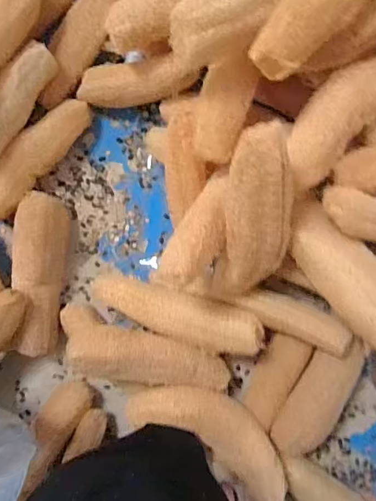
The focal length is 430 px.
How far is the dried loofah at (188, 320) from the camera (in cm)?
62.8
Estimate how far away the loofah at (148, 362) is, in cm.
62.6
